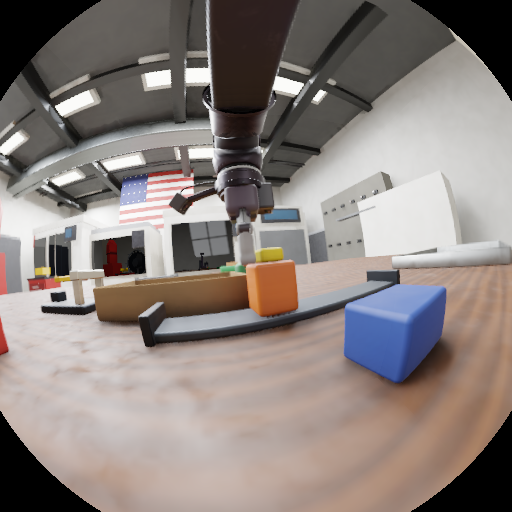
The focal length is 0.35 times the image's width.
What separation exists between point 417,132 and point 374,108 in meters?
1.319

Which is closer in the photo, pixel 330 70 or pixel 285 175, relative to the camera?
pixel 330 70

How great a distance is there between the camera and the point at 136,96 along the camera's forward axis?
1963mm

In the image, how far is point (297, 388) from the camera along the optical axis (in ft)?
0.257

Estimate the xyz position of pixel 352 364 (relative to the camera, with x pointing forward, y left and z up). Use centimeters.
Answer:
(8.8, -6.1, -6.9)

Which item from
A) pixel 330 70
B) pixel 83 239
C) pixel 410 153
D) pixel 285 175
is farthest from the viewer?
pixel 285 175

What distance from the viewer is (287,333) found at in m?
0.161

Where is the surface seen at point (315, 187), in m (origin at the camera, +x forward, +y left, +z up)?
(5.483, -1.981, 2.281)

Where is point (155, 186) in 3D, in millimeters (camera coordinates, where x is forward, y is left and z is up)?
(5000, 3314, 2292)

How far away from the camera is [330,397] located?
2.55 inches

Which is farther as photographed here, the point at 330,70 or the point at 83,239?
the point at 83,239

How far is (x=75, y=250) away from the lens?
3.135 meters

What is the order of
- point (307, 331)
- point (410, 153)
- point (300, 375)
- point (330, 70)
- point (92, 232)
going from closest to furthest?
point (300, 375) → point (307, 331) → point (330, 70) → point (410, 153) → point (92, 232)

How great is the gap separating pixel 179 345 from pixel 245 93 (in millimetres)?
249

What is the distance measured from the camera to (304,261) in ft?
17.550

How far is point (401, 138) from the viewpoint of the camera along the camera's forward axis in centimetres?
220.9

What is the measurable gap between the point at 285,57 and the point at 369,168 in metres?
2.990

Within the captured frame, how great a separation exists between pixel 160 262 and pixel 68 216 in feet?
20.611

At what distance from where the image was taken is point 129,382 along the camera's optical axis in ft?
0.253

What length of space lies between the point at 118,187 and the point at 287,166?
6313mm

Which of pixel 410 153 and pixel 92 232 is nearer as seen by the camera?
pixel 410 153

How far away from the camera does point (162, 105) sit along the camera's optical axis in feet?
8.120

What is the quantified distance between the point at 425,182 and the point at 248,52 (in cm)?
279.7
